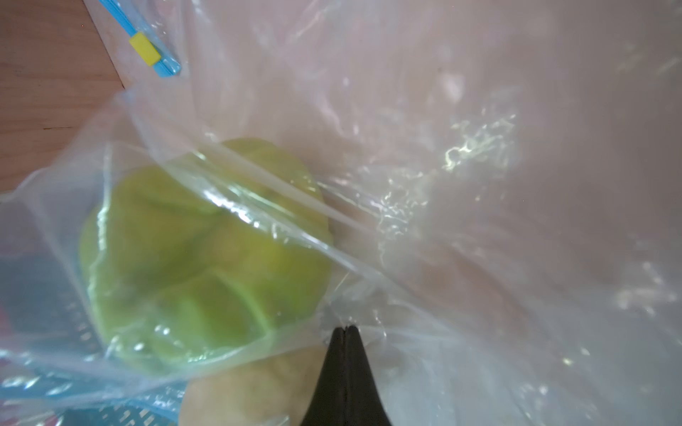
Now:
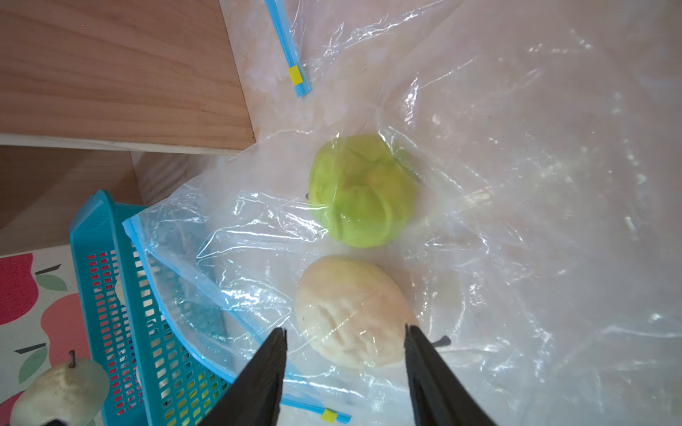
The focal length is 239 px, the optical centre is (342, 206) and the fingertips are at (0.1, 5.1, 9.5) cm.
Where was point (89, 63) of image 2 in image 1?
out of view
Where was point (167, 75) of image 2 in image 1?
out of view
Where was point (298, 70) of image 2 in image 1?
[148, 43]
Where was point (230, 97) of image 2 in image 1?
[100, 97]
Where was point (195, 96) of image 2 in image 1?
[28, 109]
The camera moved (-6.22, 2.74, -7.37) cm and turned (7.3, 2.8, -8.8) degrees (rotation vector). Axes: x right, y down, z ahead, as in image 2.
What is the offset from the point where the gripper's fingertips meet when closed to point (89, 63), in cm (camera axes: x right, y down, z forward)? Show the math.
Match in image 1: out of view, so can't triangulate
Depth ~ 16.9 cm
Right of the camera ~ -18.0 cm
Down from the camera ~ -9.5 cm
Offset = (right, down, depth) - fingertips = (-18.0, -9.5, 16.9) - (0.1, 5.1, 9.5) = (-18.1, -14.6, 7.4) cm
Between the fingers? no
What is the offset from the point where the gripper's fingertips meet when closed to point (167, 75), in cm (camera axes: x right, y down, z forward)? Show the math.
Match in image 1: out of view, so can't triangulate
Depth ~ 21.0 cm
Right of the camera ~ -15.4 cm
Down from the camera ~ -10.8 cm
Offset = (right, down, depth) - fingertips = (-15.4, -10.8, 21.0) - (0.1, 5.1, 9.5) = (-15.5, -15.9, 11.5) cm
Between the fingers? no
